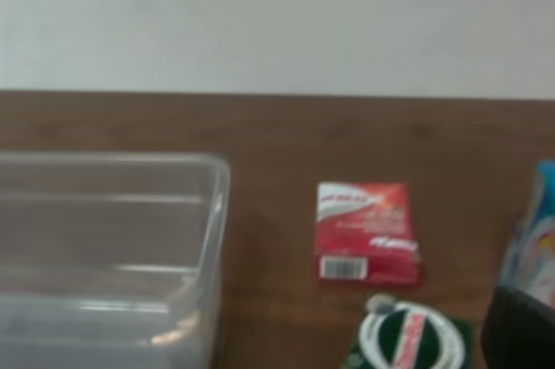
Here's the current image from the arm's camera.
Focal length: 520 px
Q1. Which way, left or right, should the red box at column 368, row 248 be pushed, as seen from the camera, to bring it to the middle of the picture?
A1. Left

Q2. Measured horizontally, which side edge of the photo is a shorter distance from the red box at column 368, row 248: right or left?
A2. Right

